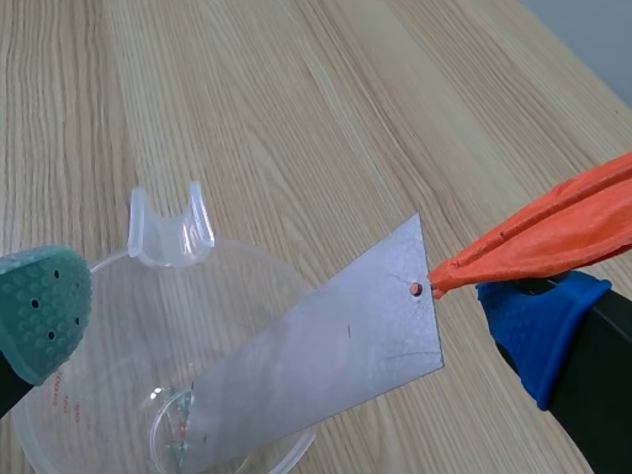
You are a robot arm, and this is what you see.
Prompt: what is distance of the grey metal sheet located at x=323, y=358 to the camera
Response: 13.0 centimeters

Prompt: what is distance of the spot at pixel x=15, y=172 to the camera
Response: 29.2 centimeters

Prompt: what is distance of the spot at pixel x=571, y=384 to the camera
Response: 8.6 centimeters

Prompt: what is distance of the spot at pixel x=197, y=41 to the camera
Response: 39.0 centimeters

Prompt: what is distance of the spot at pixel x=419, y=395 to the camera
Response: 23.4 centimeters

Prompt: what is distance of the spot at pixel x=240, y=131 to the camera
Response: 33.4 centimeters

